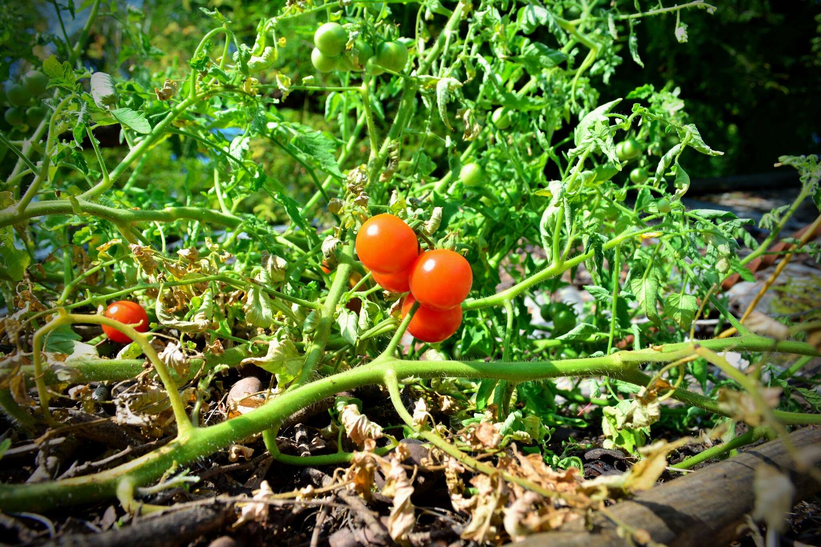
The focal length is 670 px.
Q: Which is further off, the cluster of red tomato located at column 415, row 275 or the spot at pixel column 472, row 336? Answer in a sentence.
A: That's the spot at pixel column 472, row 336.
Q: depth of the spot at pixel column 85, row 97
Tell me briefly.
A: Close to 11.0 in.
Q: Give an estimate of the distance between the spot at pixel column 85, row 97 and the cluster of red tomato located at column 415, row 275. Answer in a sentence.
A: I'd say 6.2 in.
